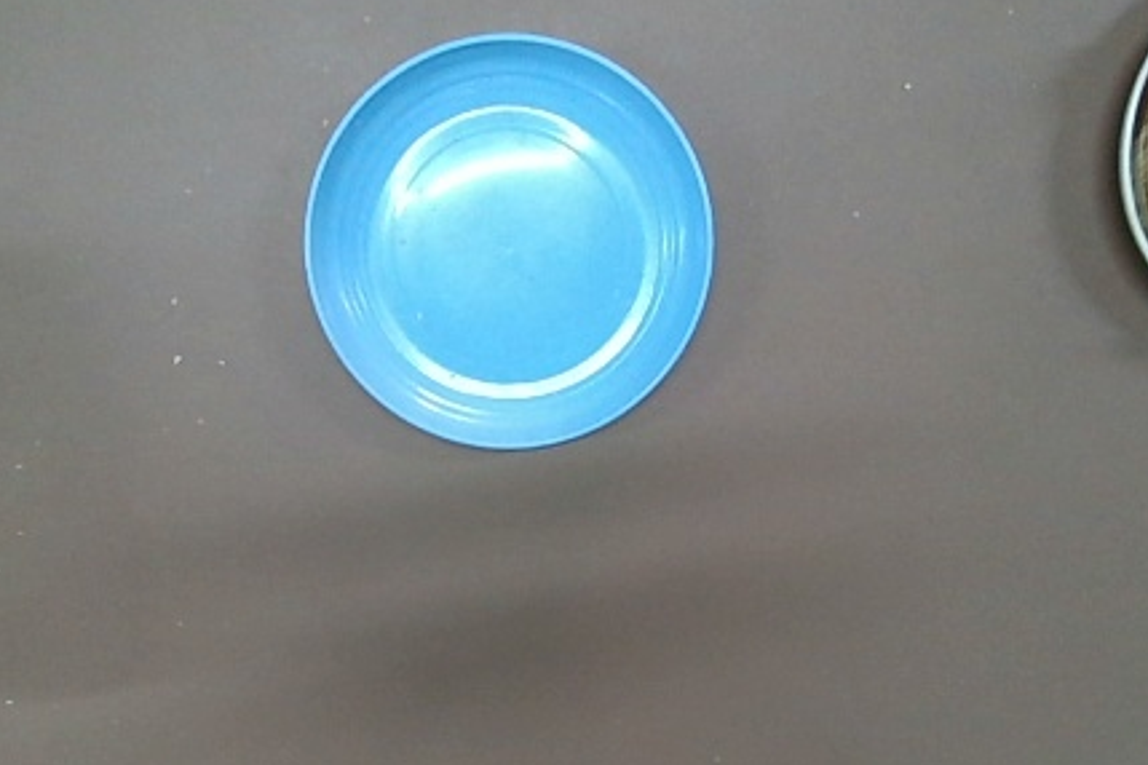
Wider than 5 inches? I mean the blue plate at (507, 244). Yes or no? yes
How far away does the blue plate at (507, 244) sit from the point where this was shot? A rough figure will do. Around 20 inches.
